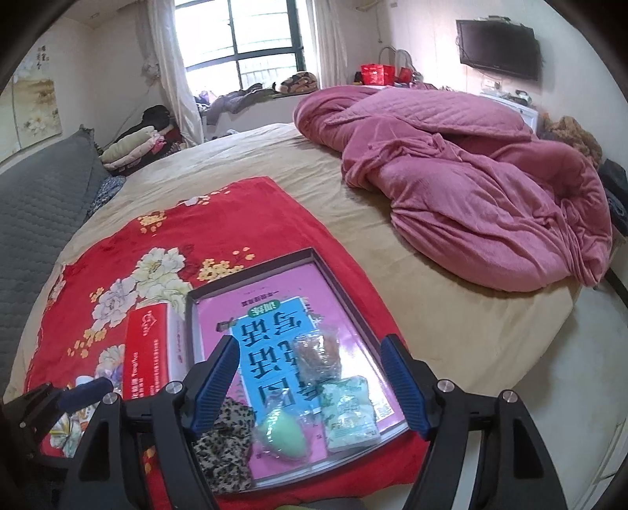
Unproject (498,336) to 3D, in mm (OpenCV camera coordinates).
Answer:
(275, 92, 268)

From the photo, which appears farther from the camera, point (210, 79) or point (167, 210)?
point (210, 79)

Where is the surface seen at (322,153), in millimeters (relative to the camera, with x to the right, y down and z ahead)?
(43, -477, 862)

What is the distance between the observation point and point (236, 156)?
1005 millimetres

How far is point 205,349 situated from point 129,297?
0.26m

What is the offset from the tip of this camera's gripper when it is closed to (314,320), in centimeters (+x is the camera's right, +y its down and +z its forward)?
(0.4, 2.6, 19.5)

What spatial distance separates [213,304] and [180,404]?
1.022 feet

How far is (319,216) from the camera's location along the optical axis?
530mm

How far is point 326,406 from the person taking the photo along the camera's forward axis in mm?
216

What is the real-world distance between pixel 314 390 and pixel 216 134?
9.451 feet

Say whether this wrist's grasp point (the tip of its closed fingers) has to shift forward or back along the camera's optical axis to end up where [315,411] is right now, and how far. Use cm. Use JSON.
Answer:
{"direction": "forward", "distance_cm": 10.8}

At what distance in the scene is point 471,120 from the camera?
0.43 m

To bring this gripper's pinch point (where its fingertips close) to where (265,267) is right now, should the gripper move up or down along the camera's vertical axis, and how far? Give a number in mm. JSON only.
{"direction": "up", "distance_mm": 48}

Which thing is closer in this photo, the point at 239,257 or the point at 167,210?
the point at 239,257

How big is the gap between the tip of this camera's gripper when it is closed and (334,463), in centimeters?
15.6

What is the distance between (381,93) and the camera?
73.6cm

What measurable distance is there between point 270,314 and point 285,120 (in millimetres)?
2902

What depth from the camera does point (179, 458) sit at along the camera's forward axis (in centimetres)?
4.5

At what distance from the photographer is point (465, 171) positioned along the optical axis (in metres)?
0.34

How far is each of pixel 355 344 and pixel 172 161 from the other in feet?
5.18

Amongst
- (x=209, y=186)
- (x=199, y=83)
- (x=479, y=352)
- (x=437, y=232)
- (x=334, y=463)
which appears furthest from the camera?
(x=199, y=83)

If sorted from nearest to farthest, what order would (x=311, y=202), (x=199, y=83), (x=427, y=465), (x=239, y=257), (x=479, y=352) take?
(x=427, y=465), (x=479, y=352), (x=239, y=257), (x=311, y=202), (x=199, y=83)

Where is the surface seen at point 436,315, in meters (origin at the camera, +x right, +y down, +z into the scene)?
(0.179, 0.059, 0.311)

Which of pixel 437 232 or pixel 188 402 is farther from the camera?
pixel 437 232

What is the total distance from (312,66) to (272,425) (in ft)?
11.37

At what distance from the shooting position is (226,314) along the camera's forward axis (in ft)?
1.14

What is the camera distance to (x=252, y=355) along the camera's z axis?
295mm
